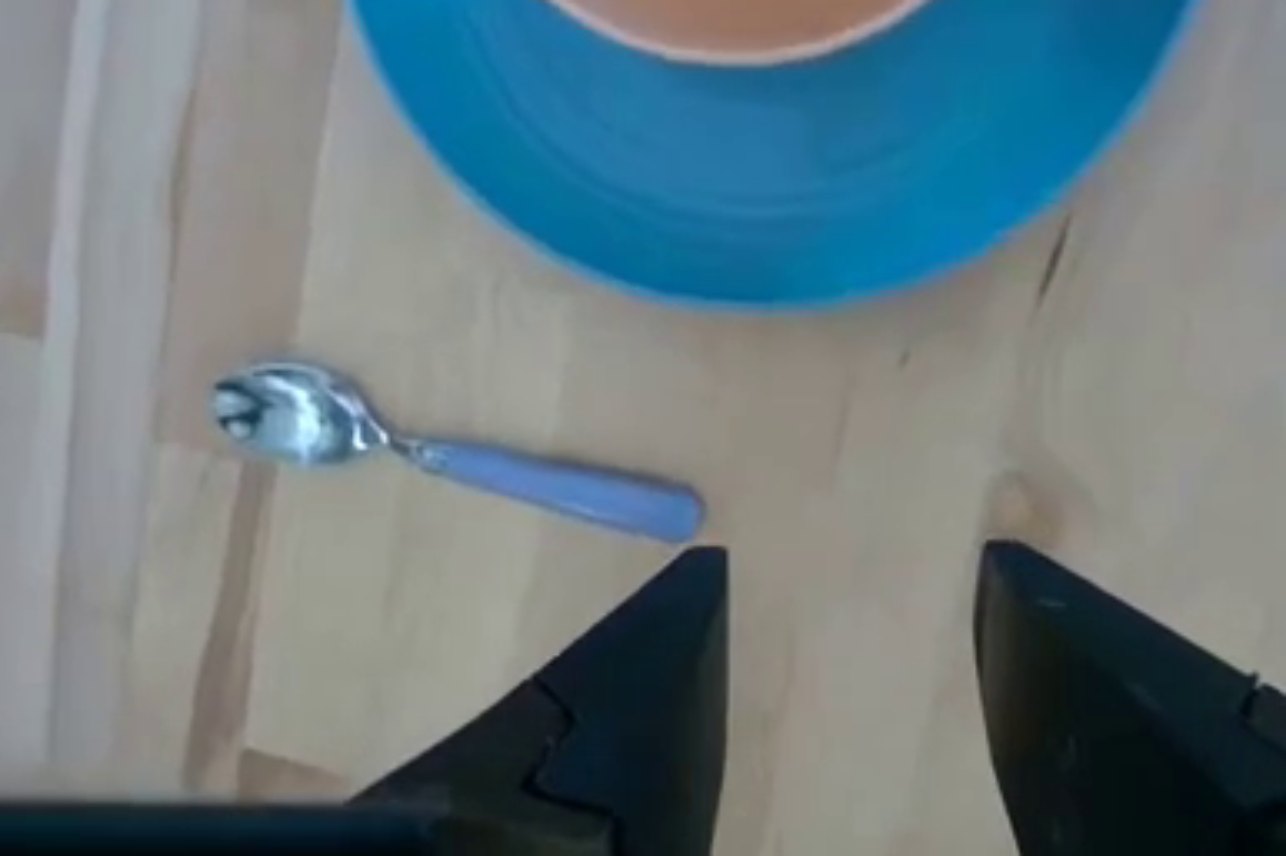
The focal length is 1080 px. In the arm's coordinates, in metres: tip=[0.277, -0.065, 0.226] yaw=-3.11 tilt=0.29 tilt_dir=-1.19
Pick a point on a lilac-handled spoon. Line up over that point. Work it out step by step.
Lilac-handled spoon: pixel (454, 454)
Going straight down, the gripper lands at: (839, 414)
Error right in the picture ≈ -0.130 m
Error up in the picture ≈ -0.014 m
Picture right, in the arm's axes = (cos(yaw), sin(yaw)) = (cos(-3.11), sin(-3.11)) = (-1.000, -0.032)
Picture up, in the arm's axes = (-sin(yaw), cos(yaw)) = (0.032, -1.000)
Move = error right * picture right + error up * picture up = -0.130 * (-1.000, -0.032) + (-0.014) * (0.032, -1.000) = (0.130, 0.018) m
Target = tip + move = (0.277, -0.065) + (0.130, 0.018) = (0.407, -0.047) m
Length of the move = sqrt(0.130^2 + 0.018^2) = 0.131 m
Lined up before moving (within 0.02 m)? 0.131 >= 0.02, so no
